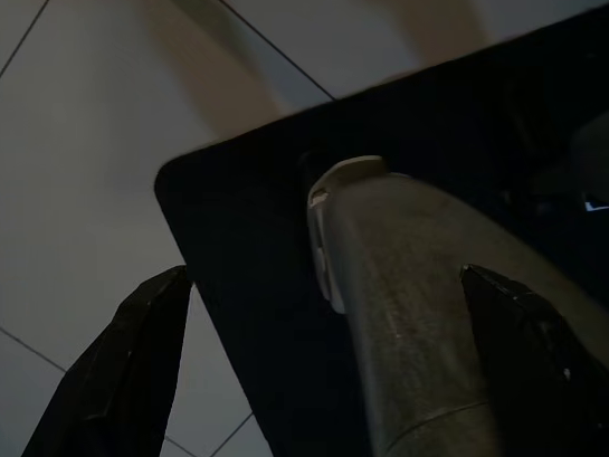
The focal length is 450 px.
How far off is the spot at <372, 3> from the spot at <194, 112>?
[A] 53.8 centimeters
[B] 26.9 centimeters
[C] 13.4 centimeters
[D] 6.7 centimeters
[B]
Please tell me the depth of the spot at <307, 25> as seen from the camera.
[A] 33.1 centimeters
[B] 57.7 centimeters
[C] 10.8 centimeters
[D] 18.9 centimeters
[B]
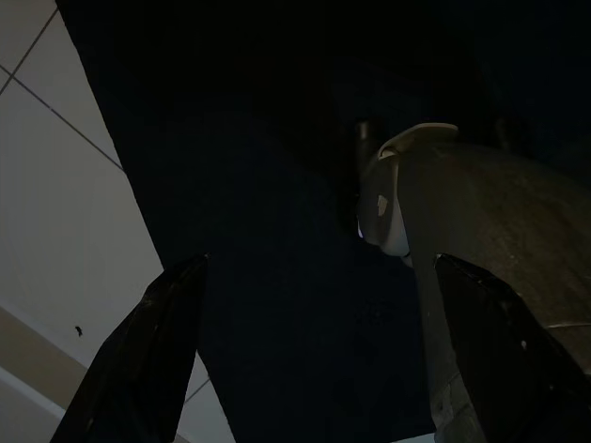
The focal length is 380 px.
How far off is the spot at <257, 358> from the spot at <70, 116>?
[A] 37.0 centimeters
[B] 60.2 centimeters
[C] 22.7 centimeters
[B]
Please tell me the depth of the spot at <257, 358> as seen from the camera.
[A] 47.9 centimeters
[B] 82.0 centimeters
[B]
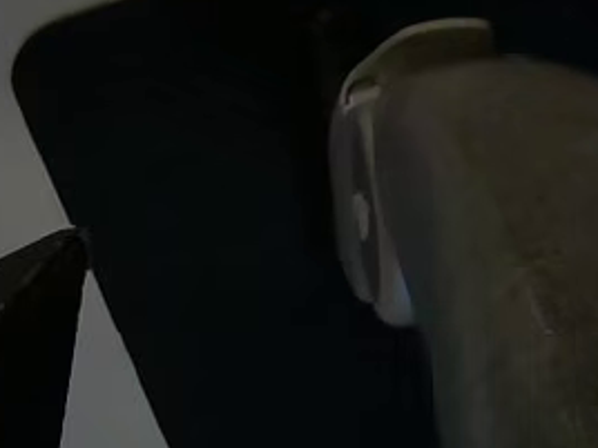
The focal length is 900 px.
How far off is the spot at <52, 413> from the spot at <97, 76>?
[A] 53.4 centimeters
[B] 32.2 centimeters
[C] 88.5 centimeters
[A]
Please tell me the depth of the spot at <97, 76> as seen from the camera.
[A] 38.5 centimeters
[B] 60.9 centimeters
[B]
